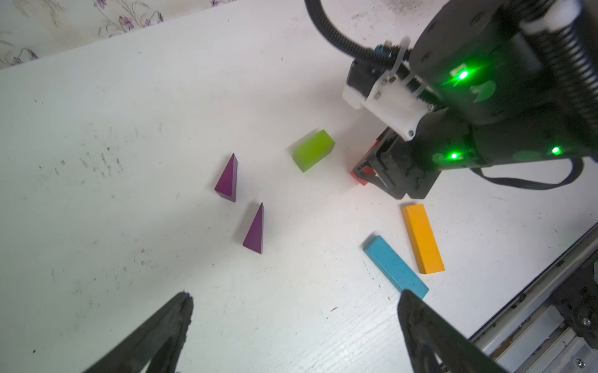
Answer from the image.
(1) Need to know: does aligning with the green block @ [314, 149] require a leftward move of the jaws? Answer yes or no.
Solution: No.
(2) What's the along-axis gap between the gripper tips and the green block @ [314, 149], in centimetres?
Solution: 24.3 centimetres.
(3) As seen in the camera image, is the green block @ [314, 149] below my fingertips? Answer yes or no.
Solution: No.
